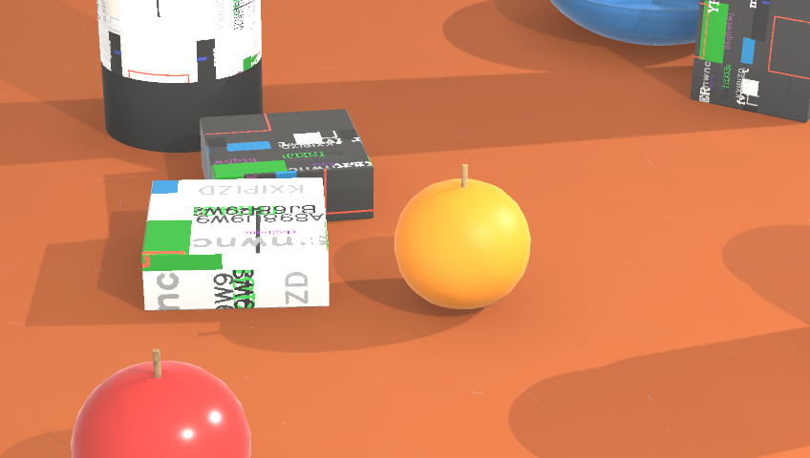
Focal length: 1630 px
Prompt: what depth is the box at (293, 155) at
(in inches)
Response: 31.7 inches

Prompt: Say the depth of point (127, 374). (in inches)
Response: 22.0 inches

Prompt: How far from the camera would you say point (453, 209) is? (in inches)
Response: 27.4 inches

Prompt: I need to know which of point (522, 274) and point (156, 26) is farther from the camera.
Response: point (156, 26)

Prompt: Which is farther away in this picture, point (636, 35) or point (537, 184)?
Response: point (636, 35)

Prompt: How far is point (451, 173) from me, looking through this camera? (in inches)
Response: 33.8 inches

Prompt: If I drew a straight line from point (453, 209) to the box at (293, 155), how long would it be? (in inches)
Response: 5.4 inches

